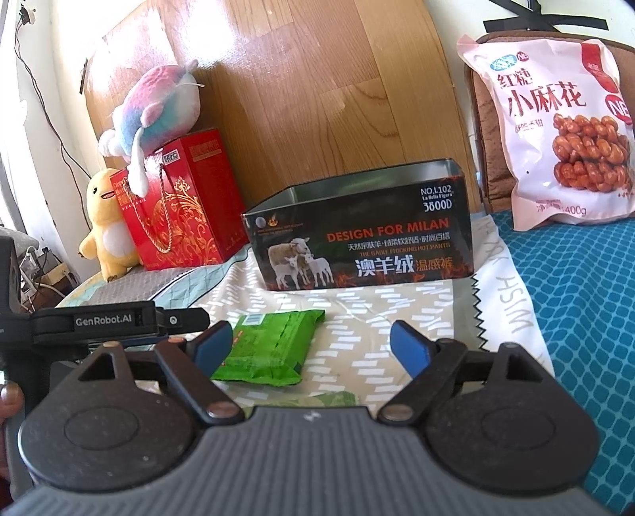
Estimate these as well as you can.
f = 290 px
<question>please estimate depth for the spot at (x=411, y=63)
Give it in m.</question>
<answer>0.296 metres</answer>
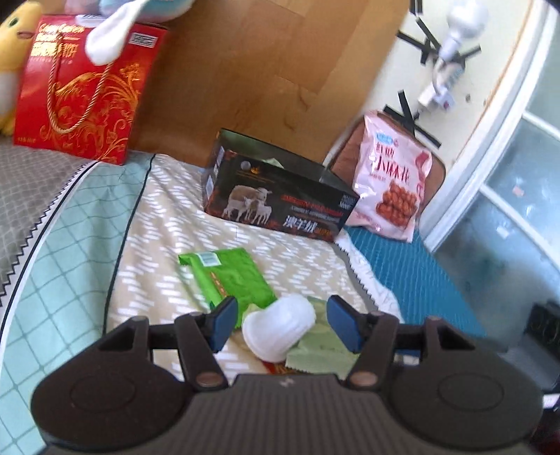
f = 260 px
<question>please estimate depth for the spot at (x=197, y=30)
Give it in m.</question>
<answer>0.290 metres</answer>
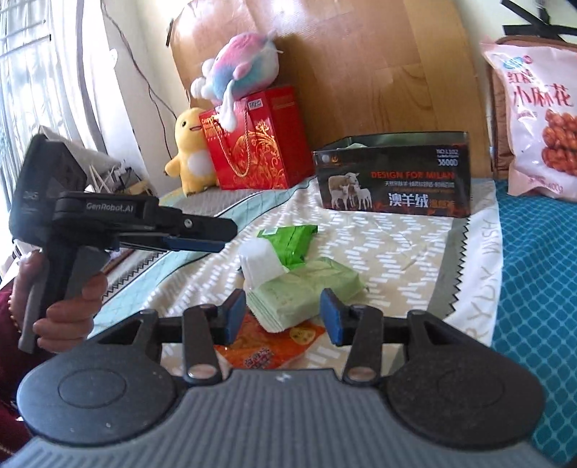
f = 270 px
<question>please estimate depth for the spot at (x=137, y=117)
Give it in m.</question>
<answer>0.754 metres</answer>
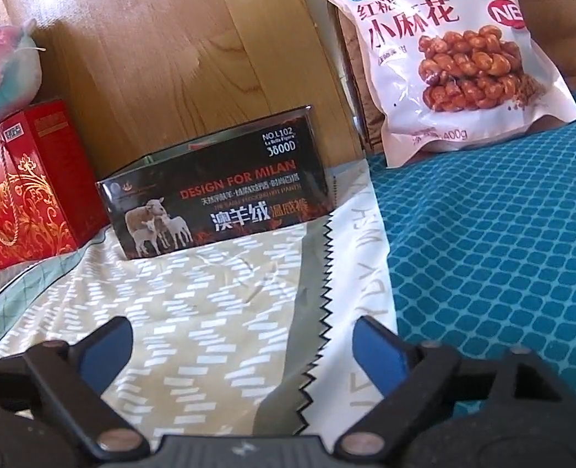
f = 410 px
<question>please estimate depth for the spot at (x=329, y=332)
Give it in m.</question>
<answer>0.200 metres</answer>
